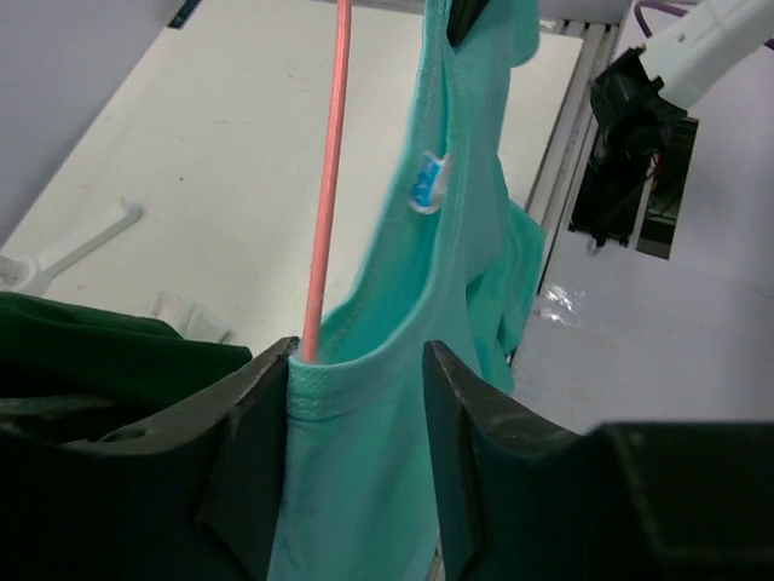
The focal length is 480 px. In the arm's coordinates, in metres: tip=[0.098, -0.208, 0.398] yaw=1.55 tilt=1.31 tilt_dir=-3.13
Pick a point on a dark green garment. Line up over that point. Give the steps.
Dark green garment: pixel (61, 350)
Going straight down, the gripper lands at: (422, 462)
Offset right in the picture ≈ -0.220 m
Offset up in the picture ≈ 0.047 m
Picture right, in the arm's axes = (cos(yaw), sin(yaw)) = (cos(1.55), sin(1.55)) = (0.021, 1.000)
Picture up, in the arm's axes = (-sin(yaw), cos(yaw)) = (-1.000, 0.021)
Move = offset right * picture right + offset up * picture up = -0.220 * (0.021, 1.000) + 0.047 * (-1.000, 0.021) = (-0.052, -0.219) m
Goal = tip + move = (0.098, -0.208) + (-0.052, -0.219) = (0.046, -0.427) m
Distance to move = sqrt((-0.052)^2 + (-0.219)^2) = 0.225 m
Lined up to begin with (within 0.02 m)? 0.225 >= 0.02, so no
